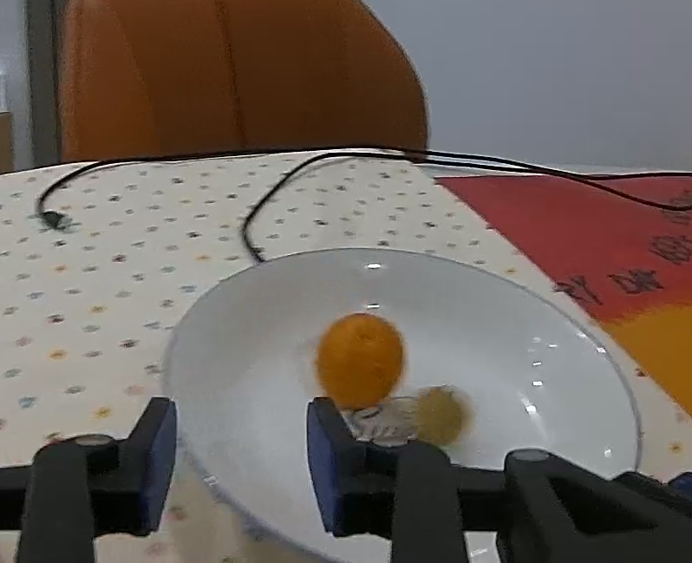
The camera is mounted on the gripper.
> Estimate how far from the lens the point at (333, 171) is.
Around 541 millimeters.
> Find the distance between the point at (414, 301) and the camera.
Around 346 millimeters.
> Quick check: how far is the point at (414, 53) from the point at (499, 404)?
Around 1331 millimeters.
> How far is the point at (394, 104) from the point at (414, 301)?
Around 488 millimeters.
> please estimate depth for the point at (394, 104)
Around 777 millimeters.
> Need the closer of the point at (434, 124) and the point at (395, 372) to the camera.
The point at (395, 372).
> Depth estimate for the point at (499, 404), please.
Around 307 millimeters.
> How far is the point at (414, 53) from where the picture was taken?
Around 1488 millimeters.
